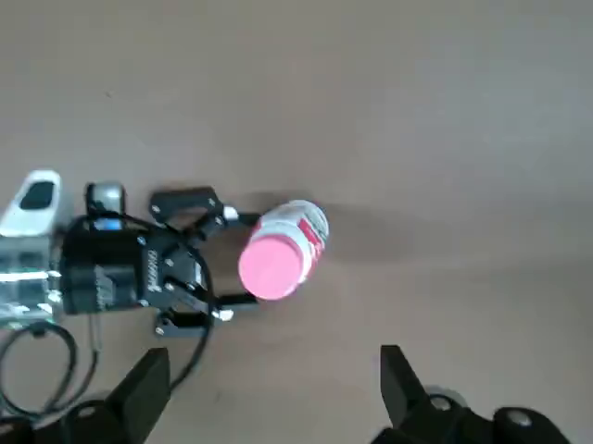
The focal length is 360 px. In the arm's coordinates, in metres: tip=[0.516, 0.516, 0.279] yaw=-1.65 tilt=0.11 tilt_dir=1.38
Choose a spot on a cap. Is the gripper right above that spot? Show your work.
Cap: at (270, 266)
Where the gripper would land: (317, 246)
Gap right in the image ~ -0.016 m
Gap up in the image ~ 0.022 m (measured in the arm's xy plane; from this camera angle, the point appears below the landing spot)
Image right, in the arm's axes = (cos(yaw), sin(yaw)) = (cos(-1.65), sin(-1.65)) = (-0.079, -0.997)
Image up, in the arm's axes = (-sin(yaw), cos(yaw)) = (0.997, -0.079)
Move = gap right * image right + gap up * image up = -0.016 * (-0.079, -0.997) + 0.022 * (0.997, -0.079) = (0.023, 0.014) m
New position = tip + move = (0.516, 0.516) + (0.023, 0.014) = (0.539, 0.530) m
Distance to move = sqrt(0.023**2 + 0.014**2) = 0.027 m
Lined up (within 0.02 m)? 0.027 >= 0.02, so no
